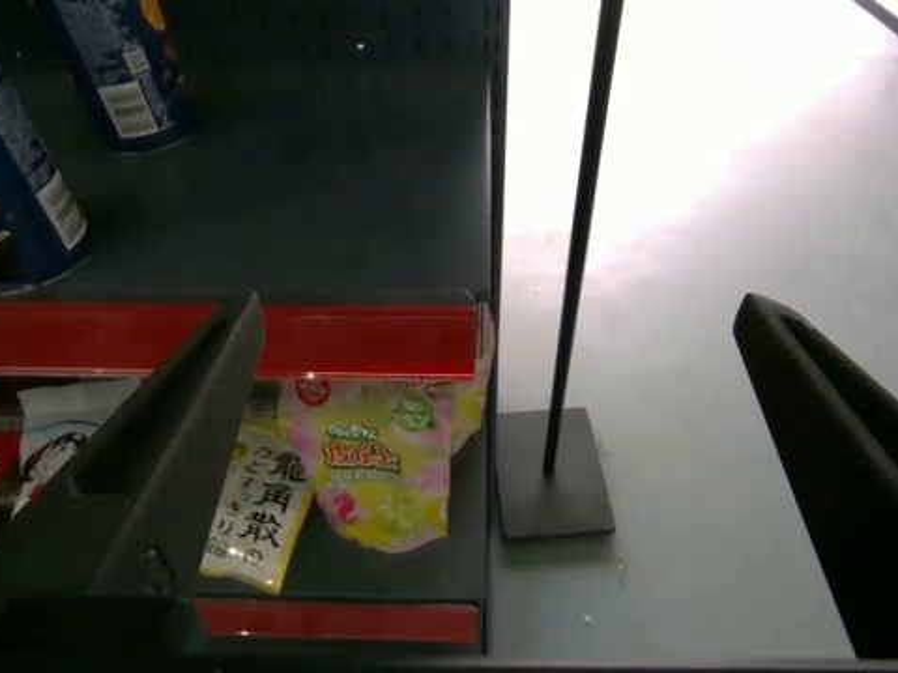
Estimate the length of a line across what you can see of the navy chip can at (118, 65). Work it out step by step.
Actual size ≈ 6.2 cm
Opposite edges: (76, 84), (169, 44)
Apparent size = √((169 − 76)² + (84 − 44)²) = 101 px
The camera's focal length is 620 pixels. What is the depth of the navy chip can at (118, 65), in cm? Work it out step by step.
Depth = focal length × actual size / apparent size = 620 × 6.2 / 101 = 38.1 cm
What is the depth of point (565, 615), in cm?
112.0
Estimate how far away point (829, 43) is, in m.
2.543
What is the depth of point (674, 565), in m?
1.183
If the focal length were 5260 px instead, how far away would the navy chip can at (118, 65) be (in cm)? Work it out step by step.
Depth = focal length × actual size / apparent size = 5260 × 6.2 / 101 = 322.9 cm
